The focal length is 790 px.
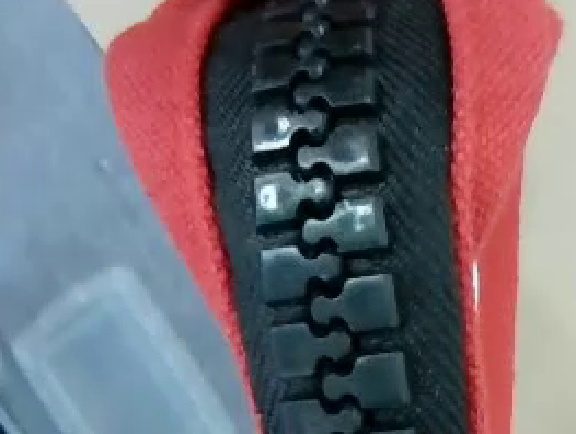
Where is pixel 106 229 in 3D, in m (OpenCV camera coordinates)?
(-0.328, 0.016, 1.414)

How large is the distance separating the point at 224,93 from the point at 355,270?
28 millimetres

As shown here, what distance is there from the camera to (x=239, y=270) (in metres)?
0.083

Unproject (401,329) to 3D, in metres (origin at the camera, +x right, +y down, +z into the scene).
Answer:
(0.011, 0.011, 0.077)

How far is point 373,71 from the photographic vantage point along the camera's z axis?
3.20 inches

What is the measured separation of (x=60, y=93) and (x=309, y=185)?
1.409 m

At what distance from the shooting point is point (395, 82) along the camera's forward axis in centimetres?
8.2

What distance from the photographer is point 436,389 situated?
0.254 ft

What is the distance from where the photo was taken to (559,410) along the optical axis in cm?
38.7

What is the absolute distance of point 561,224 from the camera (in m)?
0.375

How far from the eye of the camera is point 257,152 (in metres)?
0.082

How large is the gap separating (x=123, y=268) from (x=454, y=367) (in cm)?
137.1

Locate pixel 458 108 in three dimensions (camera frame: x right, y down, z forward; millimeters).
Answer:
(19, -12, 86)

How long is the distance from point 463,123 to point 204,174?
30mm

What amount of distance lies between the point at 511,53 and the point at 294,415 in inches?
2.14

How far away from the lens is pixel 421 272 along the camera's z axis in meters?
0.077

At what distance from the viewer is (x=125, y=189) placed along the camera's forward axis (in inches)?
54.87
